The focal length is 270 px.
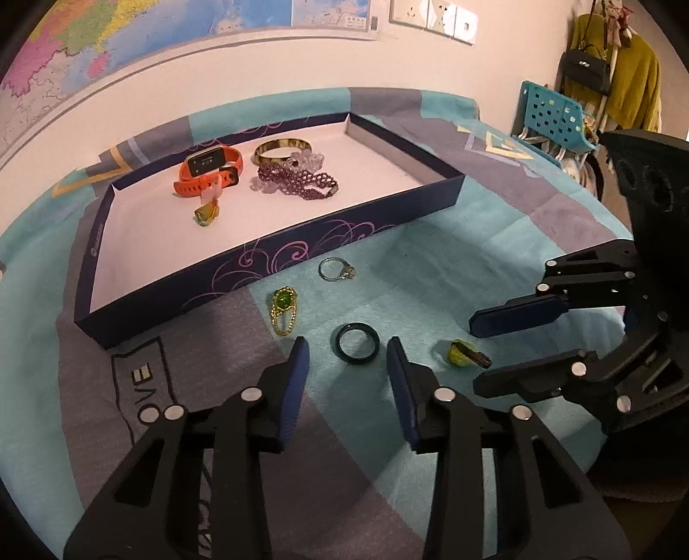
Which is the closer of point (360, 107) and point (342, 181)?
point (342, 181)

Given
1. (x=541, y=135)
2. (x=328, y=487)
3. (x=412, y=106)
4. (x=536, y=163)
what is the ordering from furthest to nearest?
1. (x=541, y=135)
2. (x=412, y=106)
3. (x=536, y=163)
4. (x=328, y=487)

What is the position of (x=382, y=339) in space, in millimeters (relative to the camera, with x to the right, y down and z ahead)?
(19, 32, 135)

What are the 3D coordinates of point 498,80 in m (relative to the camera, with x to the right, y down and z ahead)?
(0.424, -0.553, 0.491)

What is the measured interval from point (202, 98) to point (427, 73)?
0.429m

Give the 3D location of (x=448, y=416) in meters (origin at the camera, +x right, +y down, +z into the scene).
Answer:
(0.030, 0.041, 0.067)

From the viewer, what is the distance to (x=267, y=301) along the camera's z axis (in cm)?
14.5

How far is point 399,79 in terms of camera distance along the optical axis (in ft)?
1.289

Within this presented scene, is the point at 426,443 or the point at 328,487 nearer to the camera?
the point at 426,443

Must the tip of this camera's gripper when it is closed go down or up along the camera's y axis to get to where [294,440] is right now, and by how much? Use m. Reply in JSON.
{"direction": "down", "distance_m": 0.037}

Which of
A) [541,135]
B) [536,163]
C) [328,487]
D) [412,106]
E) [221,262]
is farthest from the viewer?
[541,135]

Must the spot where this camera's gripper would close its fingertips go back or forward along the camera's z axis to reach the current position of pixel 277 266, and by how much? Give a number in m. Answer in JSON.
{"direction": "forward", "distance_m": 0.023}

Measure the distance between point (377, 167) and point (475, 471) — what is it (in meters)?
0.260

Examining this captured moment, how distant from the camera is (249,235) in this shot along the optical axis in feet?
0.576

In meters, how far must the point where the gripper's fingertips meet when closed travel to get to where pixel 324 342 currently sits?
0.011

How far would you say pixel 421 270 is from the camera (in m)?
0.167

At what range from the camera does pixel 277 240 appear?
0.452ft

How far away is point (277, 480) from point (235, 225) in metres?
0.167

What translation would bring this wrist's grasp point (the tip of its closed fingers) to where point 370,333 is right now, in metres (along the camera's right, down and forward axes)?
(0.013, -0.006, 0.005)

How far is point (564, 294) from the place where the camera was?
11.1 cm

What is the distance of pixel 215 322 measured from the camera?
13.3cm

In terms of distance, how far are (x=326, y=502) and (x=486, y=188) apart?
30.1cm

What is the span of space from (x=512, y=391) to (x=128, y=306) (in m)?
0.196

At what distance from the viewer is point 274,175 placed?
206mm

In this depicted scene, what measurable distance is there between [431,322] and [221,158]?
0.819 feet

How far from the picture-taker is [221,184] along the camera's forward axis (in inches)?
8.18

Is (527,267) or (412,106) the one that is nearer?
(527,267)
